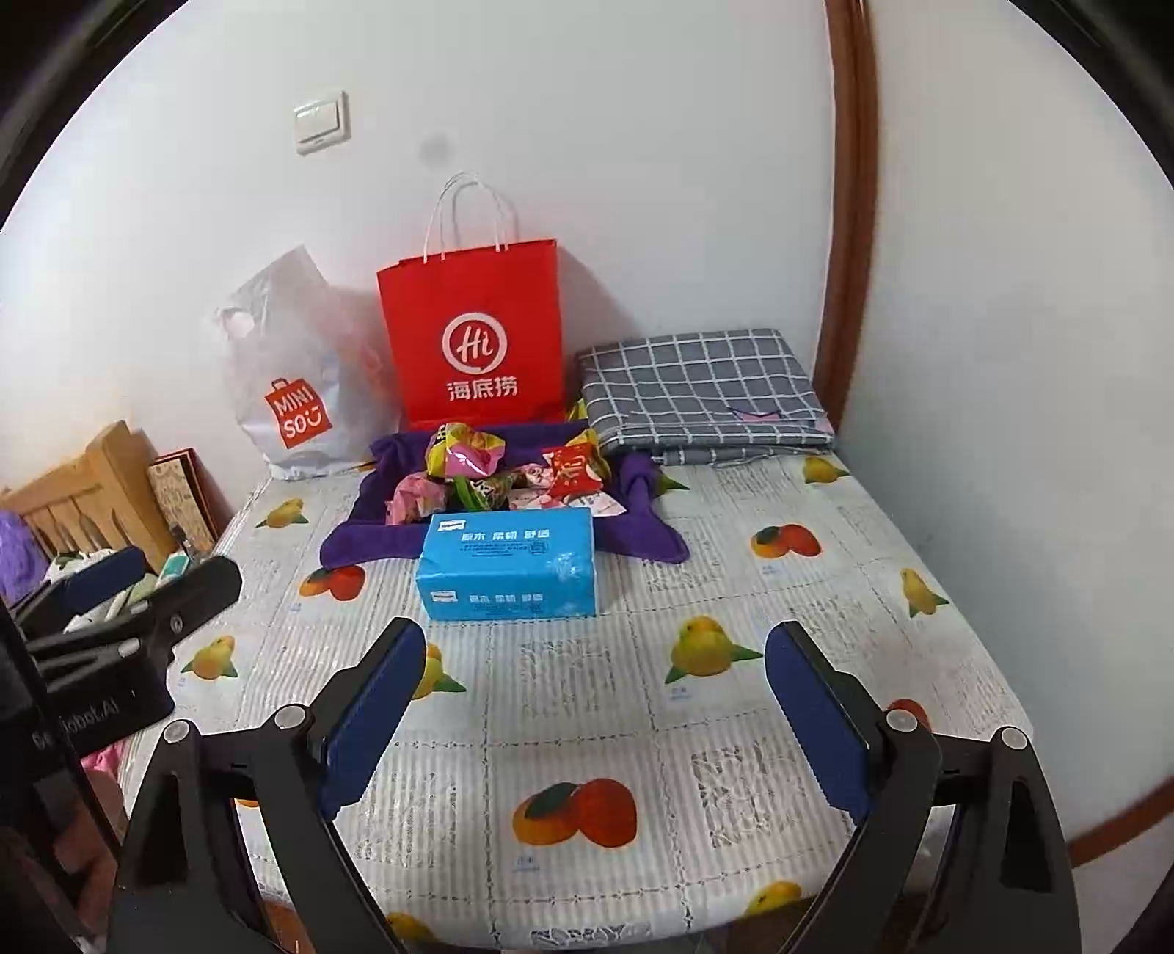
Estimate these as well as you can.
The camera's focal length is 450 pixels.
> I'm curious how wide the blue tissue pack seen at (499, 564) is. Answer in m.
Approximately 0.097m.
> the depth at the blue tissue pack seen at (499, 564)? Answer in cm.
Approximately 36.4cm.
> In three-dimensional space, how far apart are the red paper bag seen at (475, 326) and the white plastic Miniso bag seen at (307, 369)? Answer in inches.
Approximately 9.0in.
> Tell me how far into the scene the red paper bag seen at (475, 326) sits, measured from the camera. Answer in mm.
Approximately 523mm.
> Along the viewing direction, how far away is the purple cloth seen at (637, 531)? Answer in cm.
Approximately 44.0cm.
